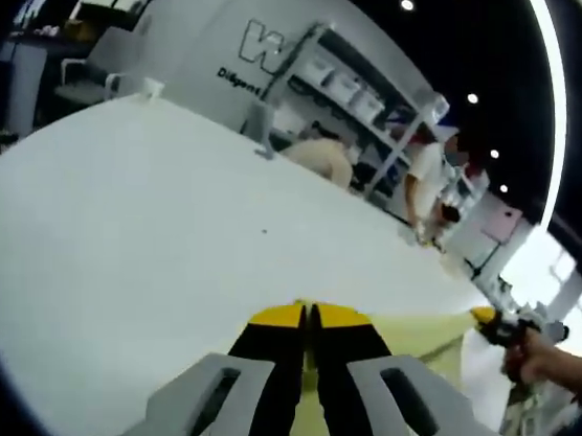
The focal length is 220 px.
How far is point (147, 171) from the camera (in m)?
0.298
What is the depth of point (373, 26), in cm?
203.7
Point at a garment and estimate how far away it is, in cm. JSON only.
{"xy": [322, 157], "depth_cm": 145.4}
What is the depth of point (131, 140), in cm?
32.7
